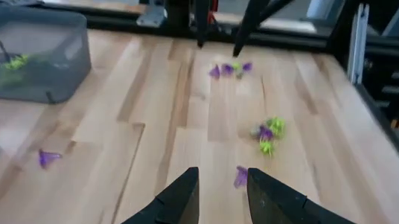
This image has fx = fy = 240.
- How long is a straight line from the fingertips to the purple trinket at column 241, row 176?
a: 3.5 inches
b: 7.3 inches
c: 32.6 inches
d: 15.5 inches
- b
